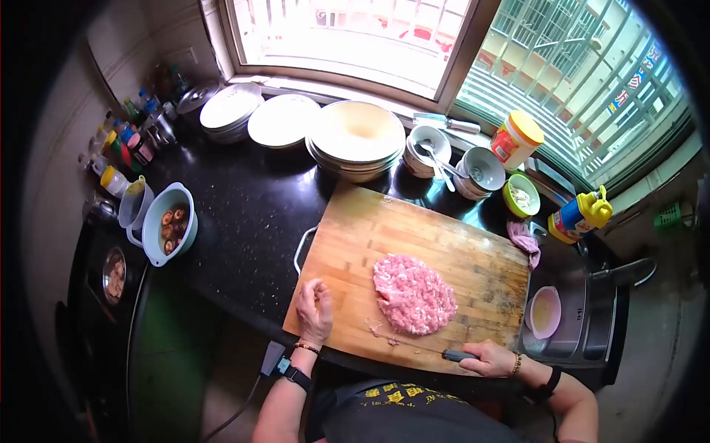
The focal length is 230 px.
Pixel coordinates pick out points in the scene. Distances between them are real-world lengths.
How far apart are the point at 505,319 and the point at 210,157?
95.5 cm

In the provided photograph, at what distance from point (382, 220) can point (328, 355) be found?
313 mm

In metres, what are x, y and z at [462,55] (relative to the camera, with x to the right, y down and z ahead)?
(0.209, -0.391, 0.353)

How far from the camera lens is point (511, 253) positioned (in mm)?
508

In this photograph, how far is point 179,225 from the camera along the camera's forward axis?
427mm

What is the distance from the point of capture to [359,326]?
423mm

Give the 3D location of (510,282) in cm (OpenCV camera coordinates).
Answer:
(36.3, 12.7, 48.0)

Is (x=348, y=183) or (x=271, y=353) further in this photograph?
(x=348, y=183)

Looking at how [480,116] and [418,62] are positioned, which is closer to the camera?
[480,116]

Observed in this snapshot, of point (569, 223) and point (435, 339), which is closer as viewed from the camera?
point (435, 339)

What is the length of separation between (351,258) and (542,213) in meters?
0.607

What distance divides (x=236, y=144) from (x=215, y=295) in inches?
18.25

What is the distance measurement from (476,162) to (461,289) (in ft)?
0.994

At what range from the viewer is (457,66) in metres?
0.388

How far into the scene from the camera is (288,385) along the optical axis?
28.4 cm

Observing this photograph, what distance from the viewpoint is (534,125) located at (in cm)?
41.0

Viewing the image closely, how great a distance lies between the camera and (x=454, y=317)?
0.442 meters

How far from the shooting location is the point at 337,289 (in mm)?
443

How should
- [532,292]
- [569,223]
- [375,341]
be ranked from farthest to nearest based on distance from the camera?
[532,292] > [569,223] > [375,341]

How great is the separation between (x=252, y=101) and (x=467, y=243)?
27.94 inches

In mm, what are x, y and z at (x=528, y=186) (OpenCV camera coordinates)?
(450, -129, 510)

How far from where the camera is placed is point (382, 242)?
0.484 metres

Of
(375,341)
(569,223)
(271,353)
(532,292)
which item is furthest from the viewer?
(532,292)
